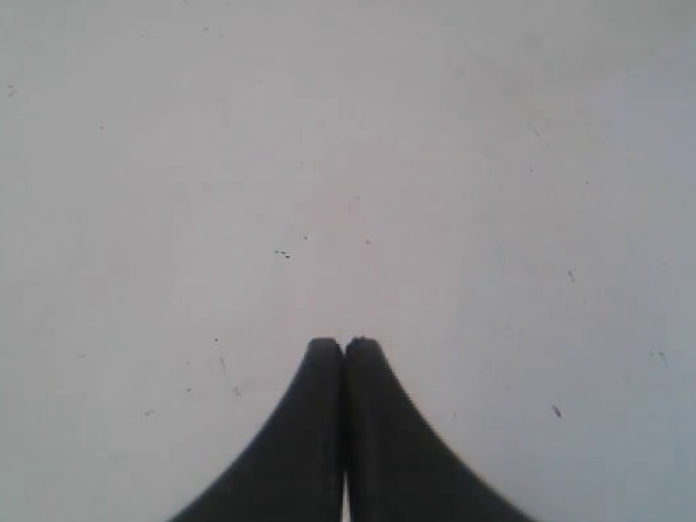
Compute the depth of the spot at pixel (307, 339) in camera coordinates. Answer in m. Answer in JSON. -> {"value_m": 0.281}
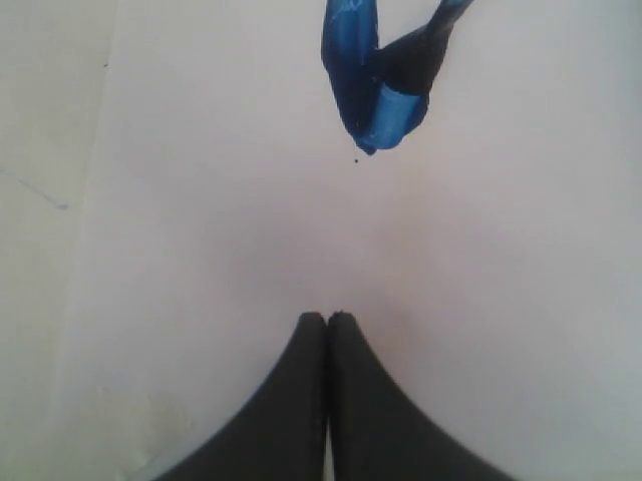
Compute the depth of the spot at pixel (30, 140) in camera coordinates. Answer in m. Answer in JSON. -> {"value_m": 0.137}
